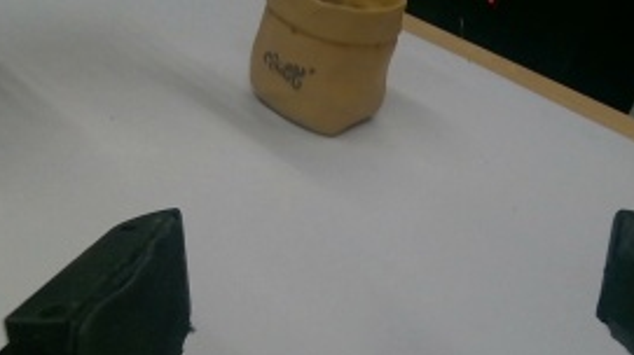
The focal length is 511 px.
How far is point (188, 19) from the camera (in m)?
0.402
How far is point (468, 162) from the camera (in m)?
0.307
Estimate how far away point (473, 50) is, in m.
0.515
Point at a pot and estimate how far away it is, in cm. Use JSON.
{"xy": [324, 50], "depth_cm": 26.8}
